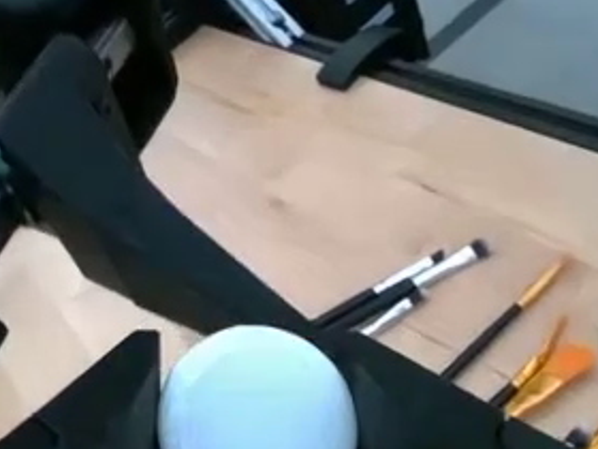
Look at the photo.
Seen from the camera, which is farther off, the white cap located at 255,422 or pixel 381,326?

pixel 381,326

Seen from the camera, which is farther off, pixel 381,221 or pixel 193,169?

pixel 193,169

Seen from the camera, which is farther off, pixel 9,172 or pixel 197,80?

pixel 197,80

Seen from the camera, which is farther off, pixel 464,184 or pixel 567,88?

pixel 567,88

What's the distance between pixel 9,172 and the white cap located at 255,422? No need to be exact. Don't use digits.

seventy-nine millimetres

how far pixel 197,80 from pixel 193,169
No need to be exact. Don't use digits.

one hundred five millimetres

How far is pixel 567,88 to pixel 381,221? No need to be exact. Don't use digits.

one thousand three hundred forty-eight millimetres

